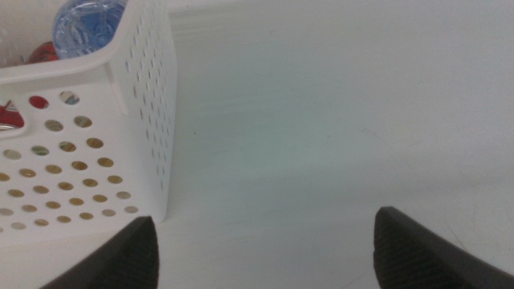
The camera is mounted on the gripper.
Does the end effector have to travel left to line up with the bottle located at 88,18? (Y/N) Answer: Y
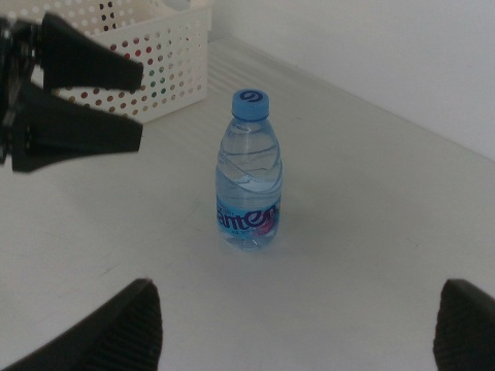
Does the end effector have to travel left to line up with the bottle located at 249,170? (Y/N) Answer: Y
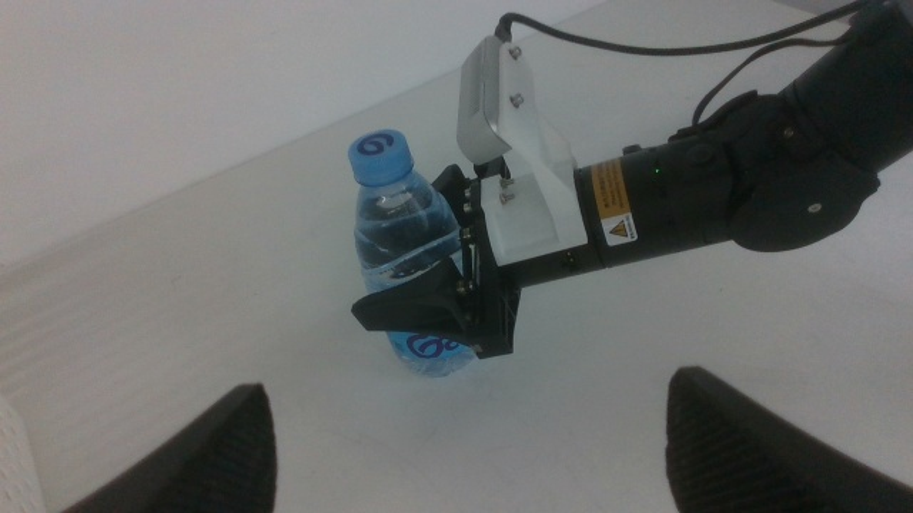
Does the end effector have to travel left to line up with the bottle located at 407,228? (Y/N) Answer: Y
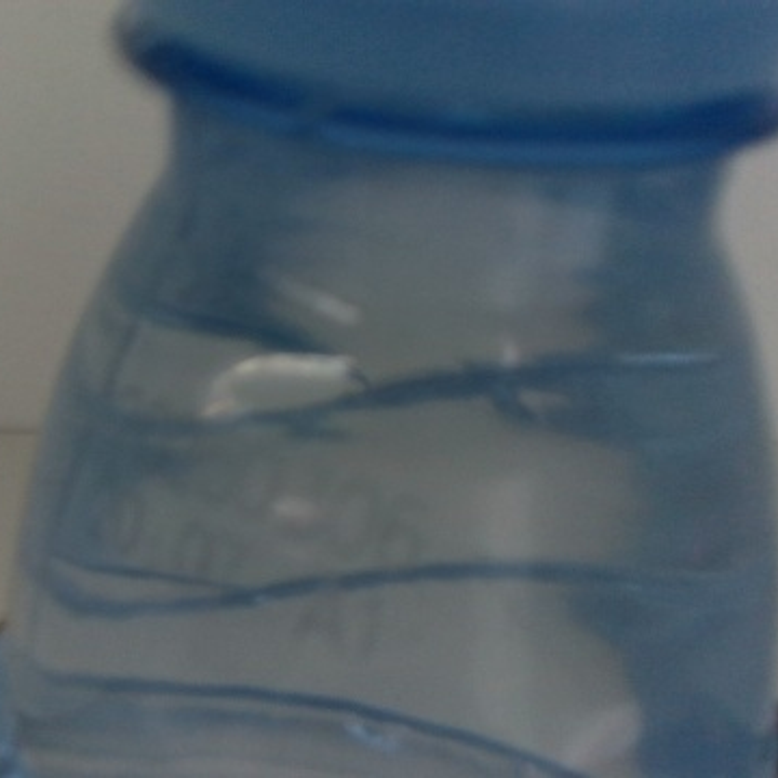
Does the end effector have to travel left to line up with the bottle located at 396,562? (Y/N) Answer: N
